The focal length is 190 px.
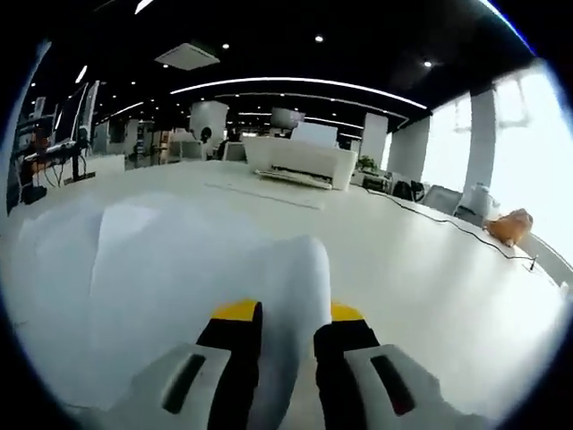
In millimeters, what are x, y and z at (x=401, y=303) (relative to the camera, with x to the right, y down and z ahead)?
(107, 80, 139)

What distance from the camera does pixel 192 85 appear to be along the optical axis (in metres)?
3.519

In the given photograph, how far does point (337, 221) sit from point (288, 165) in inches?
16.97

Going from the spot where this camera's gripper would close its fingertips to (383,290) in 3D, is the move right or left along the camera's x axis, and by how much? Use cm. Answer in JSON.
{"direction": "right", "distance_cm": 8.2}

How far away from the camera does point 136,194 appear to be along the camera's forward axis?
0.290 metres

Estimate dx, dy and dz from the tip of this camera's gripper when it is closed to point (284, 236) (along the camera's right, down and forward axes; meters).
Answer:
(-0.015, -0.031, 0.112)

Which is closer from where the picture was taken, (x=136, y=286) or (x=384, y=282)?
(x=136, y=286)

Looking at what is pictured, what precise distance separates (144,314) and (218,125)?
627.8 cm

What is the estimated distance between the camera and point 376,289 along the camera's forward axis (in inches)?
6.17

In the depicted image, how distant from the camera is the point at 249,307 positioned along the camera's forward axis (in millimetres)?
97

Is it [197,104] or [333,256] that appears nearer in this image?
[333,256]

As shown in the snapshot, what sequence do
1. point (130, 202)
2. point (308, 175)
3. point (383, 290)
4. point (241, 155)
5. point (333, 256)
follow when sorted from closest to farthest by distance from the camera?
point (383, 290) → point (333, 256) → point (130, 202) → point (308, 175) → point (241, 155)

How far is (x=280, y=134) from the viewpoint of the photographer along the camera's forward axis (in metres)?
3.207

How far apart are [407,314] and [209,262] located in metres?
0.185

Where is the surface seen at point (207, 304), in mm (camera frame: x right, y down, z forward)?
(-56, 61, 113)

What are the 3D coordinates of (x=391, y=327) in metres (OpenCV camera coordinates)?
(0.081, 0.086, 0.111)

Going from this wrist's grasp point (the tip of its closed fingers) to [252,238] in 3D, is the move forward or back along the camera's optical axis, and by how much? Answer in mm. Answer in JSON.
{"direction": "forward", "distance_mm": 90}

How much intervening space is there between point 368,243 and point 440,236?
0.924 feet

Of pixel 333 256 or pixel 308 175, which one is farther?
pixel 308 175

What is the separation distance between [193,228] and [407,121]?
5965 mm

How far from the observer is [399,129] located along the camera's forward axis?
15.598 ft

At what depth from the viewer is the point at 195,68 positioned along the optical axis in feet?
8.456

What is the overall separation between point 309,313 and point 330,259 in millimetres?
112

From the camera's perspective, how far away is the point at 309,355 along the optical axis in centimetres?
8.1

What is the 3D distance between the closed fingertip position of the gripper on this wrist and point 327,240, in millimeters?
130

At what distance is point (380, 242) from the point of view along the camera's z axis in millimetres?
269

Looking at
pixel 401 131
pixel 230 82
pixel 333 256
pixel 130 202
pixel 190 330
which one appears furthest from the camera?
pixel 401 131
